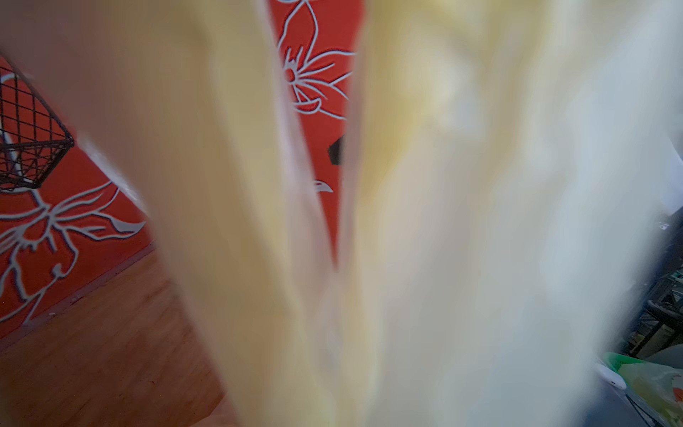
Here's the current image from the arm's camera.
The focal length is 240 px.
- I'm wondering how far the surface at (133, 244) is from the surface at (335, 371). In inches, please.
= 22.9
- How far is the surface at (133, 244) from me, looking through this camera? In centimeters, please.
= 55.9
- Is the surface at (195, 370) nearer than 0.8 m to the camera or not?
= yes
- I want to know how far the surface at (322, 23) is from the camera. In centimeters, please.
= 51.8
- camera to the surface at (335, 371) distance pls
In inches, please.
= 9.9
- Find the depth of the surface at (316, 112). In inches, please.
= 22.7
